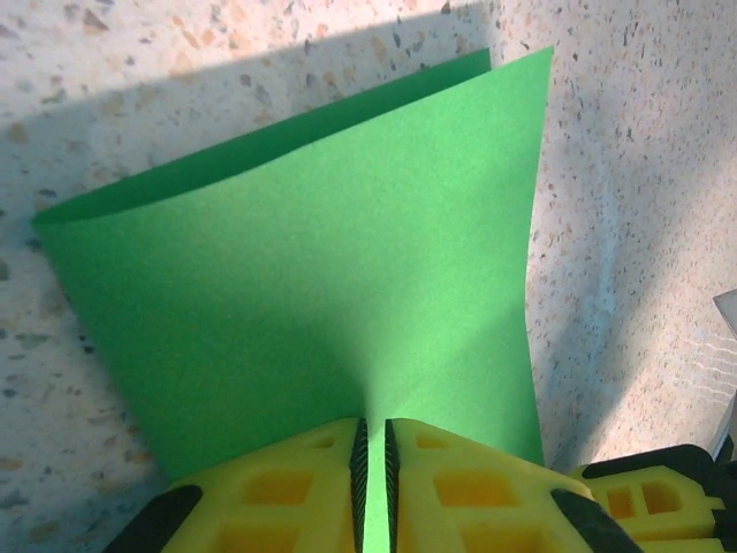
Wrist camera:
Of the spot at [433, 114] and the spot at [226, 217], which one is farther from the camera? The spot at [433, 114] lies farther out.
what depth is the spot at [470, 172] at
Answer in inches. 4.0 inches.
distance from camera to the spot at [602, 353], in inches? The spot at [602, 353] sits about 7.0 inches away.
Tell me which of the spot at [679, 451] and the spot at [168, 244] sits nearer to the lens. Closer: the spot at [168, 244]
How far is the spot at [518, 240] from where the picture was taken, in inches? I'd say 4.8 inches.
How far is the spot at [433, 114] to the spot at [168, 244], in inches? About 2.3 inches.
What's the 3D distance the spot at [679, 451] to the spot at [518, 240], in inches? It's about 3.6 inches.
